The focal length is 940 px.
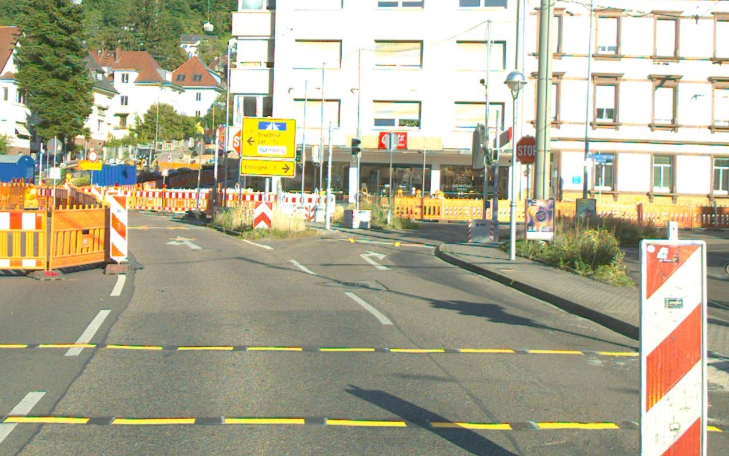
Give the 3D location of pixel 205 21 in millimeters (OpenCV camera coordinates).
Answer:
(-7324, -9053, 42662)

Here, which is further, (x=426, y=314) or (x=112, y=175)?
(x=112, y=175)

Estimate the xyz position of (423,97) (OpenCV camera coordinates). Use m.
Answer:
(3.03, -6.41, 48.59)

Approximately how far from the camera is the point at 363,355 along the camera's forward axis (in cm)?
864

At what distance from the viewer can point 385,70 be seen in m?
48.7

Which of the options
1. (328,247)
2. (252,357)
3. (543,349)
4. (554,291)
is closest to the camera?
(252,357)

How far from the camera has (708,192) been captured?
48.8 metres

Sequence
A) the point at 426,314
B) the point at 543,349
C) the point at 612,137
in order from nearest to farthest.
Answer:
the point at 543,349 < the point at 426,314 < the point at 612,137

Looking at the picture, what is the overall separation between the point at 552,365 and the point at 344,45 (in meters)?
41.8

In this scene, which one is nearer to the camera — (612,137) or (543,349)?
(543,349)

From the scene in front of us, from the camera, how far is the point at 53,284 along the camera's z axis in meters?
14.0

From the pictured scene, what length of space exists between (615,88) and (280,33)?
17467 millimetres

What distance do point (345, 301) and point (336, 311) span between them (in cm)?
100

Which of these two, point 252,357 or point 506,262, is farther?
point 506,262

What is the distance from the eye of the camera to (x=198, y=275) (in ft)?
52.1

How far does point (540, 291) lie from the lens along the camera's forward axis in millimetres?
14300

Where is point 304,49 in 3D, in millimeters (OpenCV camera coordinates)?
(-3179, -9024, 49394)

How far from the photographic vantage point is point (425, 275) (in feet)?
55.0

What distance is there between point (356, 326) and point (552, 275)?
6852mm

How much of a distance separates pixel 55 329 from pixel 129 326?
0.77 meters

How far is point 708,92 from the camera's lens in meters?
48.7

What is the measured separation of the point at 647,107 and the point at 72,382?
45.2m

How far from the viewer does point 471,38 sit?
48.3m
